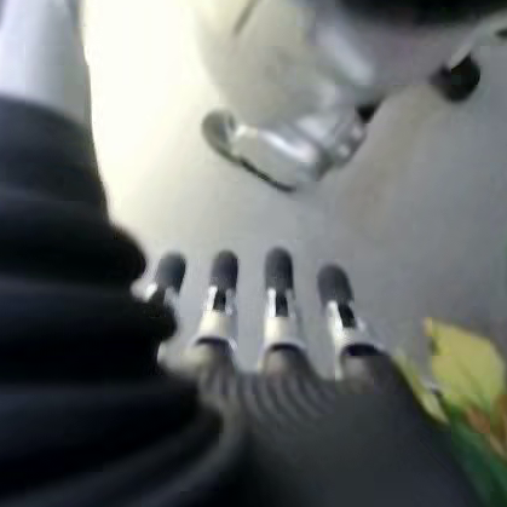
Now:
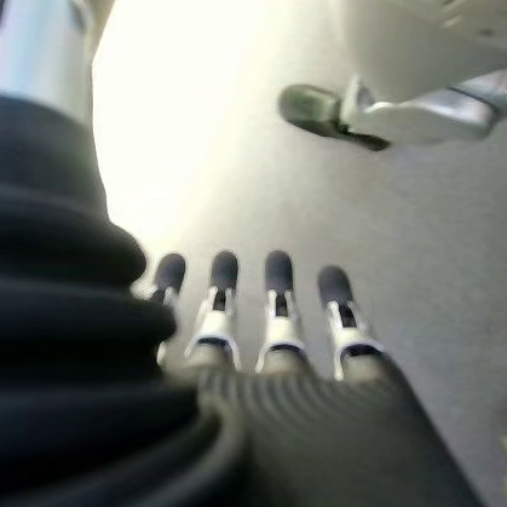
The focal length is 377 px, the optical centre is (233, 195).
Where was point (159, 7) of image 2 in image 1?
[89, 5]
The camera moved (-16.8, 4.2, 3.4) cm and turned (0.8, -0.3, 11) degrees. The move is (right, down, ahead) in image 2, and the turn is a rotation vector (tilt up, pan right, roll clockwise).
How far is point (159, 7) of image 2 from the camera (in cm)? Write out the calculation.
Same point in image 1: (89, 5)
Lens distortion: too large to triangulate
Depth by eye ~ 60.3 cm
